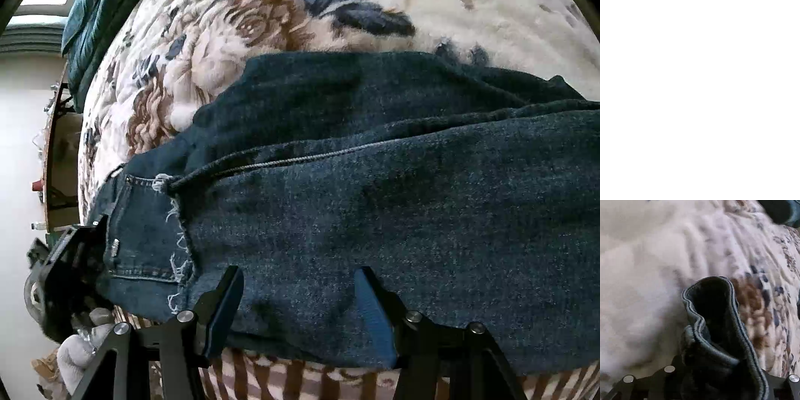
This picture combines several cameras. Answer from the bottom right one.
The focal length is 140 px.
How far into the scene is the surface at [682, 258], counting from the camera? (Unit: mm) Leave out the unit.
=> 170
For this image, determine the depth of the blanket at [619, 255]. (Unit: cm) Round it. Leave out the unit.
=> 12
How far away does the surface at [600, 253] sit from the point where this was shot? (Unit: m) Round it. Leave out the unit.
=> 0.10
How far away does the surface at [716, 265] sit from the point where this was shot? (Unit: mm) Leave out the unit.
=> 206
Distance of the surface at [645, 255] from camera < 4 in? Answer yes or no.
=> No
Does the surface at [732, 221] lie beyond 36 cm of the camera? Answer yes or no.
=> No
